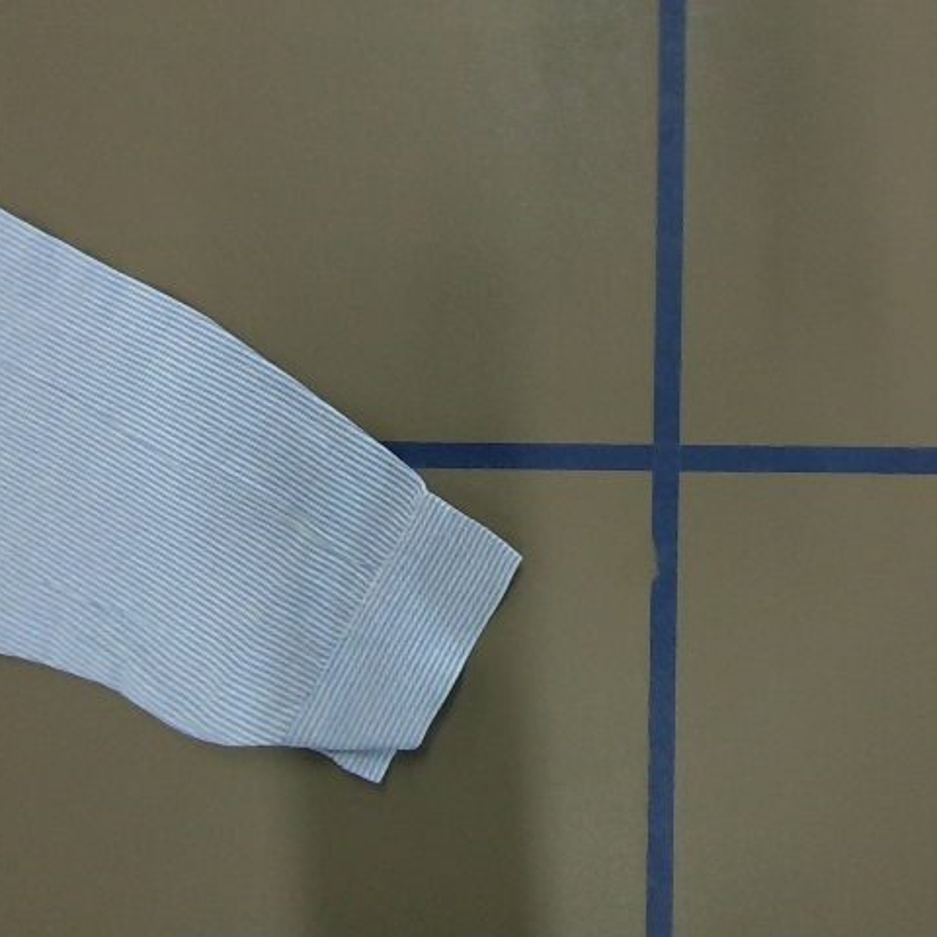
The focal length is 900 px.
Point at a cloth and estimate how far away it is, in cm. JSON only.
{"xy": [184, 537], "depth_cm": 33.5}
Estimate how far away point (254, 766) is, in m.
0.337
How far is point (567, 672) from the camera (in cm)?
33.3
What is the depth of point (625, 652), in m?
0.333
